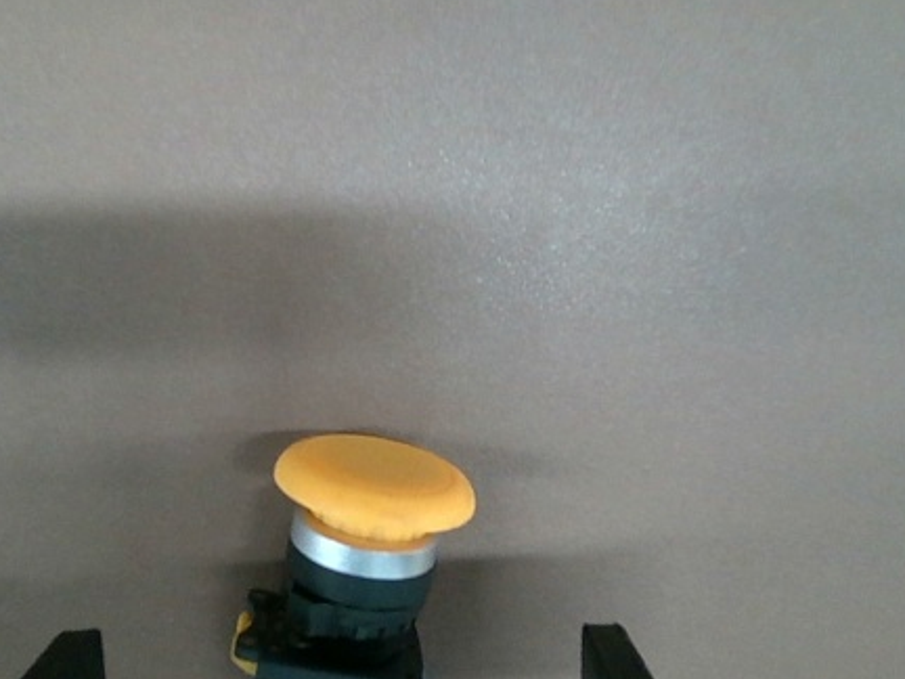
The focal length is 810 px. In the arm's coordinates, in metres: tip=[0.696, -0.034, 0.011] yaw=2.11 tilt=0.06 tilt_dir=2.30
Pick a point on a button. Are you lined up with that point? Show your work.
Button: at (344, 627)
Going straight down, the gripper lands at: (343, 642)
Offset right in the picture ~ 0.001 m
Offset up in the picture ~ 0.007 m
Picture right, in the arm's axes = (cos(yaw), sin(yaw)) = (cos(2.11), sin(2.11)) = (-0.513, 0.858)
Picture up, in the arm's axes = (-sin(yaw), cos(yaw)) = (-0.858, -0.513)
Move = offset right * picture right + offset up * picture up = 0.001 * (-0.513, 0.858) + 0.007 * (-0.858, -0.513) = (-0.007, -0.003) m
Goal = tip + move = (0.696, -0.034) + (-0.007, -0.003) = (0.689, -0.037) m
Distance to move = sqrt((-0.007)**2 + (-0.003)**2) = 0.008 m
Lined up (within 0.02 m)? 0.008 < 0.02, so yes
